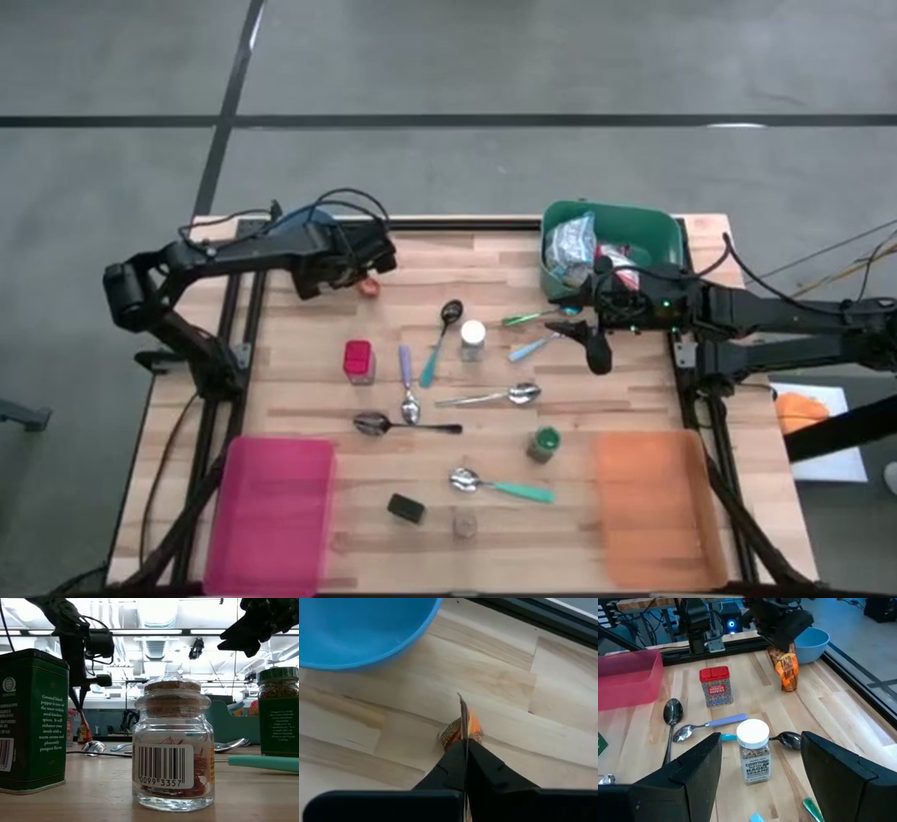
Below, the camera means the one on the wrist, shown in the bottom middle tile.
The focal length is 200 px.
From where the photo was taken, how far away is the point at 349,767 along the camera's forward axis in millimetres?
184

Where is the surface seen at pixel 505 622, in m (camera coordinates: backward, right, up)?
(-0.221, 0.061, 0.095)

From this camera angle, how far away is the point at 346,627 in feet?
0.635

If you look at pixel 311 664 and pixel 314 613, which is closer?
pixel 311 664

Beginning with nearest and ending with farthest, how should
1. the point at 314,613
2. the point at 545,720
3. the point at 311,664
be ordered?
the point at 311,664 < the point at 314,613 < the point at 545,720

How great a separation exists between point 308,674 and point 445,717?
0.135m

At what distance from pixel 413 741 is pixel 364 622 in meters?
0.126

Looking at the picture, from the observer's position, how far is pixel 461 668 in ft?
0.686

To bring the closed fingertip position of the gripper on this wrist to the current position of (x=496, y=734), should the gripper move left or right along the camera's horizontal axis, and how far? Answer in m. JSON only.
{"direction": "right", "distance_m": 0.042}

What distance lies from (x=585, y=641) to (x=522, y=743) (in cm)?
13.8

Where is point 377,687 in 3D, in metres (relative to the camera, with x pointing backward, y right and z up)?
(-0.194, -0.069, 0.022)

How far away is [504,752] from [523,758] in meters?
0.022

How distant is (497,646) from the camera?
218 mm

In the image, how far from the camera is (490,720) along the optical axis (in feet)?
0.688

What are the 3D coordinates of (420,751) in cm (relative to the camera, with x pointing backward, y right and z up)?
(-19.6, -2.8, -4.0)

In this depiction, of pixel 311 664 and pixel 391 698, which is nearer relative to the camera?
pixel 311 664

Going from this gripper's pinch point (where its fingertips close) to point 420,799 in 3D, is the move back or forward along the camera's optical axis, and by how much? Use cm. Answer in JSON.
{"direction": "back", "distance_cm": 7.4}

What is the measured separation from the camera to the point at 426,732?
19.8cm

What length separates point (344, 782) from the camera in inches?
7.18

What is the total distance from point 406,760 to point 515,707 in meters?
0.124

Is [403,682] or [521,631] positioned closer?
[403,682]

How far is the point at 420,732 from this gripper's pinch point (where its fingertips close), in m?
0.094

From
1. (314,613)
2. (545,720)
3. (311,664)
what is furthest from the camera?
(545,720)

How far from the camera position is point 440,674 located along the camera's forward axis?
205mm

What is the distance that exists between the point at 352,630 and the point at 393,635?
4.1 centimetres

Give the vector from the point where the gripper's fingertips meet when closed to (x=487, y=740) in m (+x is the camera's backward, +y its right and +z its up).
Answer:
(-0.098, 0.032, -0.011)

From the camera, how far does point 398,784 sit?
190 millimetres
